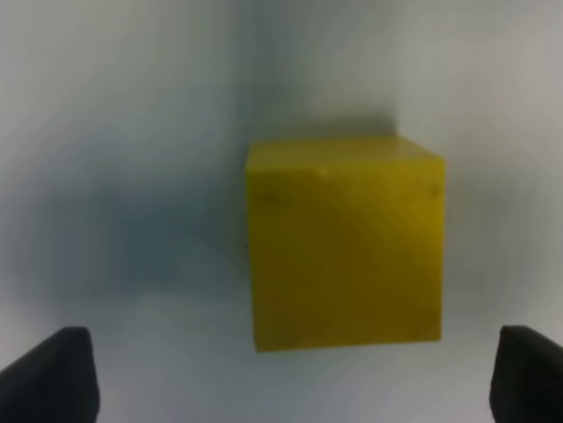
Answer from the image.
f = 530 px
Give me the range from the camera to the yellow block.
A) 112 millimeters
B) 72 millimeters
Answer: A)
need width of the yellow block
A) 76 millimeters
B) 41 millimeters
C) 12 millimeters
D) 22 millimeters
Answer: B)
